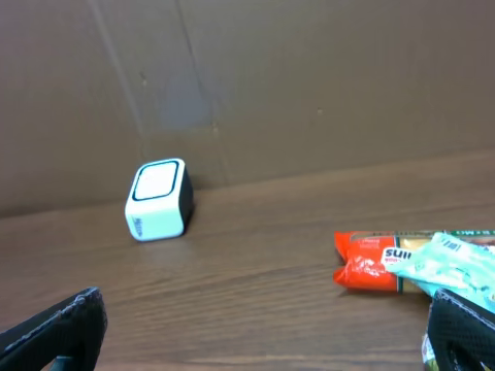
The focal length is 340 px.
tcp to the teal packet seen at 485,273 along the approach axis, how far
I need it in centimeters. 16 cm
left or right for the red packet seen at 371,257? Right
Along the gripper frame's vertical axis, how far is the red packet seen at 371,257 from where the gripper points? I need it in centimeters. 14 cm down
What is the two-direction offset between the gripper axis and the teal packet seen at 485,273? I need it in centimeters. 19 cm to the right; 12 cm down
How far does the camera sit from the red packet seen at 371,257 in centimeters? 35 cm
